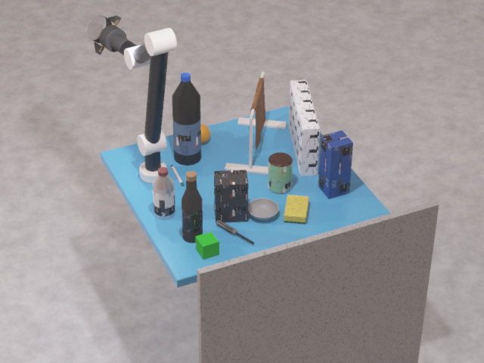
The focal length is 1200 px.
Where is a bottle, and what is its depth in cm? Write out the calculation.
Pixel: (187, 122)
Opposite edges: (172, 119), (199, 118)
Apparent size = sqrt((199 - 172)^2 + (119 - 118)^2) = 27 px
True size ≈ 8.5 cm
Distance from the camera = focal length * true size / apparent size = 1200 * 8.5 / 27 = 377.8 cm
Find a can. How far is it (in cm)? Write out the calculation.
Pixel: (280, 172)
Opposite edges: (279, 193), (280, 152)
Apparent size = sqrt((280 - 279)^2 + (193 - 152)^2) = 41 px
True size ≈ 12.6 cm
Distance from the camera = focal length * true size / apparent size = 1200 * 12.6 / 41 = 368.8 cm
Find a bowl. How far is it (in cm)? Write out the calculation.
Pixel: (263, 209)
Opposite edges: (248, 209), (278, 209)
Apparent size = 278 - 248 = 30 px
True size ≈ 9.1 cm
Distance from the camera = focal length * true size / apparent size = 1200 * 9.1 / 30 = 364.0 cm
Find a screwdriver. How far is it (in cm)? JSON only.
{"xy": [231, 230], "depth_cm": 354.8}
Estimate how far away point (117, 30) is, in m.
3.76
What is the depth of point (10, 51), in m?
5.58
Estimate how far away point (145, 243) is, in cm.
448.3
